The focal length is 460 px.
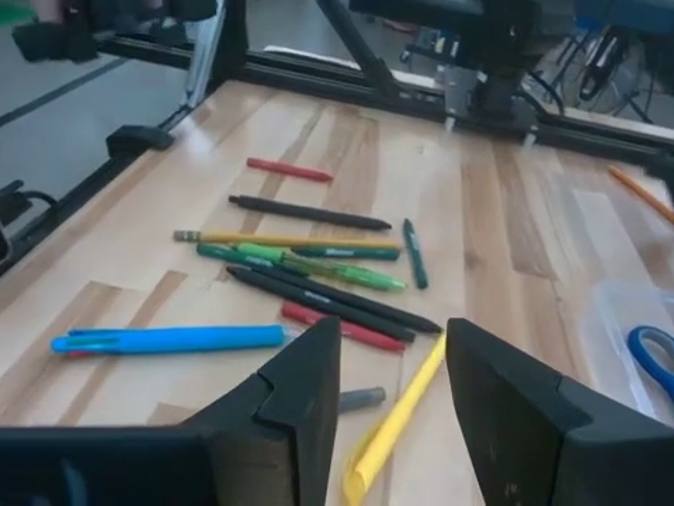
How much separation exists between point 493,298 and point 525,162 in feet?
0.899

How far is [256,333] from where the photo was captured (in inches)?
11.38

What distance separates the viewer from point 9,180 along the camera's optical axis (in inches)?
72.25

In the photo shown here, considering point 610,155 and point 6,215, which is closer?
point 6,215

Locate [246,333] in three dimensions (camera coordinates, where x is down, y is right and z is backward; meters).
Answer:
(0.051, -0.056, -0.288)

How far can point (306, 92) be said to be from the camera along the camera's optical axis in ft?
2.075

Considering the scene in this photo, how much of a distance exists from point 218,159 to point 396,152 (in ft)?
0.666

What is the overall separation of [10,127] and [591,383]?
259.2 centimetres

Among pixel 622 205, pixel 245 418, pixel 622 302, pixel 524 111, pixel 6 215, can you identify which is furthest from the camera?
pixel 524 111

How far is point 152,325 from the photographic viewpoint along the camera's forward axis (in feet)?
0.977

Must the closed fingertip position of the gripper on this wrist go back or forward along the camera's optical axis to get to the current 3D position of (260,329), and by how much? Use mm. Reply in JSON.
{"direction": "forward", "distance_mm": 183}

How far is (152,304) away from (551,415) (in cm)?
29.3

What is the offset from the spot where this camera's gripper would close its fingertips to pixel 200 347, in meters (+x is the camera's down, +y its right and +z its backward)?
(0.039, -0.098, -0.174)

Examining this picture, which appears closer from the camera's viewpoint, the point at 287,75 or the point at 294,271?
the point at 294,271

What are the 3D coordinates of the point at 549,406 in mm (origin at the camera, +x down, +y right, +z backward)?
(22, 30, -63)

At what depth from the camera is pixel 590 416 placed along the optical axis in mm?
60

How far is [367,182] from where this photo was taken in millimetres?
472

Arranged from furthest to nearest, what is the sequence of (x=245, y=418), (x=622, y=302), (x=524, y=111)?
(x=524, y=111), (x=622, y=302), (x=245, y=418)

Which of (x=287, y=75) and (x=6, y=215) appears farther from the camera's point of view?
(x=287, y=75)

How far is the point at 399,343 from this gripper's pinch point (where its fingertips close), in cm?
20.3

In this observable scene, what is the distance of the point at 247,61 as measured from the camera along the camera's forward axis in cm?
65.2

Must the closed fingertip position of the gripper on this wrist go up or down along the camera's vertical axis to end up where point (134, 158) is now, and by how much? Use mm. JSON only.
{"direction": "up", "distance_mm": 111}

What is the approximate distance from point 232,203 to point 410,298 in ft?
0.594

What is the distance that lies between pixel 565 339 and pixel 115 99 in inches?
107.89

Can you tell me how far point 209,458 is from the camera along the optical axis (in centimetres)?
3.6

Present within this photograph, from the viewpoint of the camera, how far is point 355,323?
1.041 feet

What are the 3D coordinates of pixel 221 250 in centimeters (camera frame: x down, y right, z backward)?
(-0.2, -8.8, -35.3)
